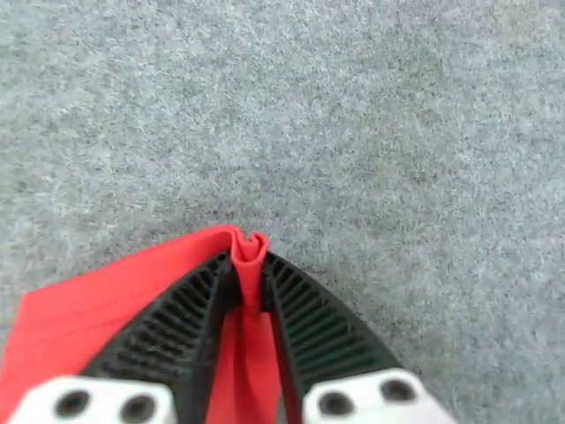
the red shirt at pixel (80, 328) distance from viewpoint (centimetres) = 14
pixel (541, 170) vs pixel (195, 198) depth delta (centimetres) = 3
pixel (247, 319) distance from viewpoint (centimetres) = 14
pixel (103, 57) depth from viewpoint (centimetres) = 17
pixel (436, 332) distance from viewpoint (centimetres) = 17
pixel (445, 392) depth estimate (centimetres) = 16
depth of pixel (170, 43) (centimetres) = 17
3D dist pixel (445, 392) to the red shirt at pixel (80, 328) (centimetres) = 14
